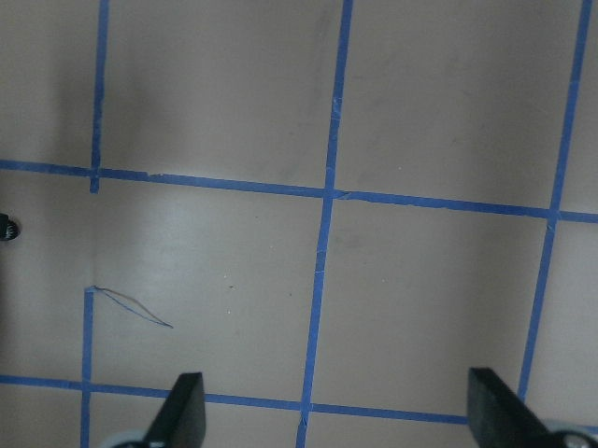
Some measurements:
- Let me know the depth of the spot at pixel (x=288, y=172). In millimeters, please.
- Approx. 454 mm.
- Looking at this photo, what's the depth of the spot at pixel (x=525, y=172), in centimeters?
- Approx. 45 cm.
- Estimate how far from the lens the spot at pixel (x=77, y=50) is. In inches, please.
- Approx. 17 in.
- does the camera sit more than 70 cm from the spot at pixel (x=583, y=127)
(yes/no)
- No.
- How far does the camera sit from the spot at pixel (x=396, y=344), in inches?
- Approx. 19 in.
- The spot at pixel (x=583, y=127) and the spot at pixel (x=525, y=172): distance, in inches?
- Approx. 3 in.
